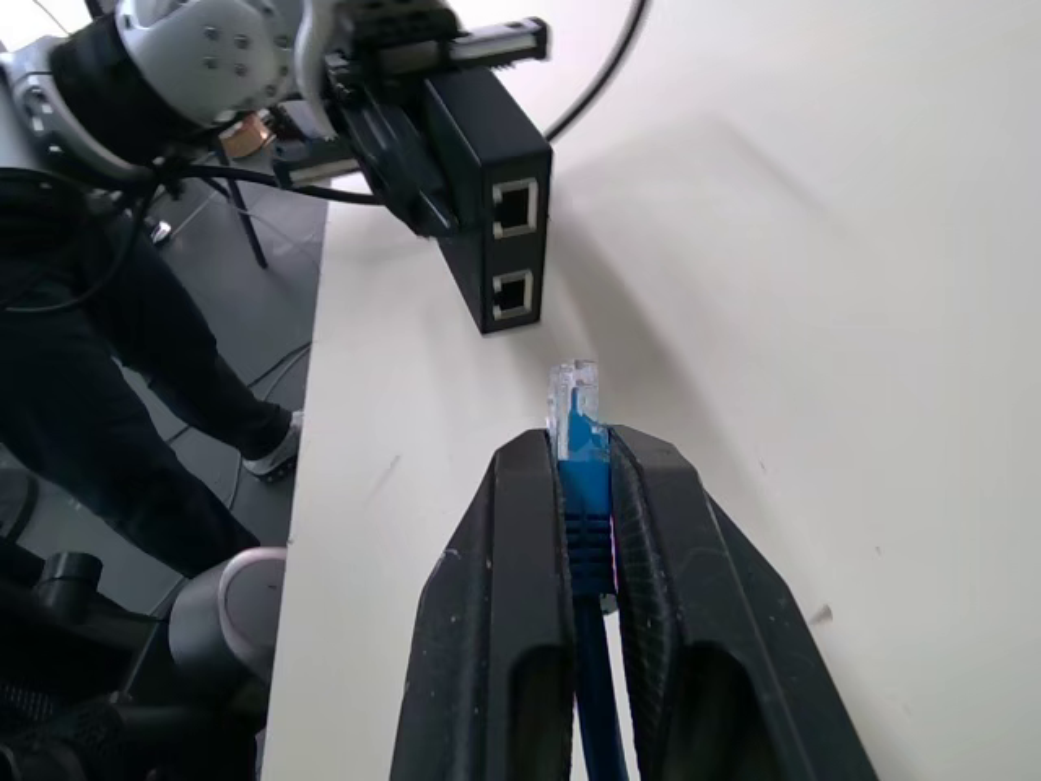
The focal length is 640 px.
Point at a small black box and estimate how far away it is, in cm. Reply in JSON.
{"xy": [493, 155], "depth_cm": 15.6}
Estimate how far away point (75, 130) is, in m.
0.26
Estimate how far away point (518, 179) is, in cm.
16.1
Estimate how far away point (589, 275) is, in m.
0.27
